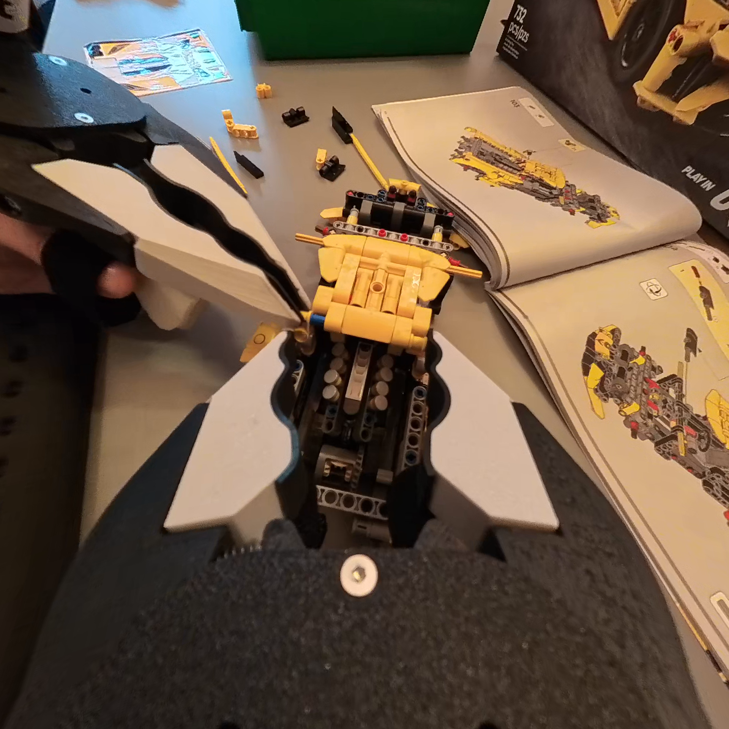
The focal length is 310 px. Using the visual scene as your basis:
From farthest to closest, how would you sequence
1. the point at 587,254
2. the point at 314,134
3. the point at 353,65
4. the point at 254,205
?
the point at 353,65 > the point at 314,134 > the point at 254,205 > the point at 587,254

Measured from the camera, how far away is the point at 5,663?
0.403 feet

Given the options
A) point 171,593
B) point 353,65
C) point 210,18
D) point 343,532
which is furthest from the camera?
point 210,18

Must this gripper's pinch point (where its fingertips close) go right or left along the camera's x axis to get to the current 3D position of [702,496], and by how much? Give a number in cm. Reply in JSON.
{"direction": "right", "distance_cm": 20.2}

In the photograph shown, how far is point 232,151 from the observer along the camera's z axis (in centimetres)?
28.9

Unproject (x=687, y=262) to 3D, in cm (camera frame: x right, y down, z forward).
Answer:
(25.4, -8.0, 24.0)

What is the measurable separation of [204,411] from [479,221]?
0.753 feet

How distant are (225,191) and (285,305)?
6.7 cm

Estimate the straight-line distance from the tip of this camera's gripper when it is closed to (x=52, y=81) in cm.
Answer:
16.5

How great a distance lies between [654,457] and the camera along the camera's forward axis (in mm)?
190

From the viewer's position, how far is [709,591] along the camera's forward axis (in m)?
0.162

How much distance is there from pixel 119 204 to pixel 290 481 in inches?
4.73

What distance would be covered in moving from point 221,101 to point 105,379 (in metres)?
0.312

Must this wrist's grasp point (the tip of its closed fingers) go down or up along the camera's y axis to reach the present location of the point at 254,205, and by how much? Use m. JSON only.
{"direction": "up", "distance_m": 0.121}

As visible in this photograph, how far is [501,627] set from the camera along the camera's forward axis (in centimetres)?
4.4

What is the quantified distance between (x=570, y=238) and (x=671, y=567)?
214 mm

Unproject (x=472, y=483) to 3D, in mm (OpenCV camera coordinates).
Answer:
(24, 26, 68)

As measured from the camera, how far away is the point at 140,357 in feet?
0.651

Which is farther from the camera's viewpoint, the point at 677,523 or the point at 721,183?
the point at 721,183

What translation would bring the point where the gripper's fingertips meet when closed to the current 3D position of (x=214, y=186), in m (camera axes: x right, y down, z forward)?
(-0.070, -0.069, -0.008)

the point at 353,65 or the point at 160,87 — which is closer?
the point at 160,87

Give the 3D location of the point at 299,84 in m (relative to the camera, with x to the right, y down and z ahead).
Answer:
(-0.074, -0.315, 0.344)

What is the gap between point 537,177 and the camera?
0.925 ft

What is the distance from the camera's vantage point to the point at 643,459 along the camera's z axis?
0.620 feet

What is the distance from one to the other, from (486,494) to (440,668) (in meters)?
0.032

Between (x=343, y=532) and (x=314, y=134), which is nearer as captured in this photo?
(x=343, y=532)

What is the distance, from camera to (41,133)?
0.368 feet
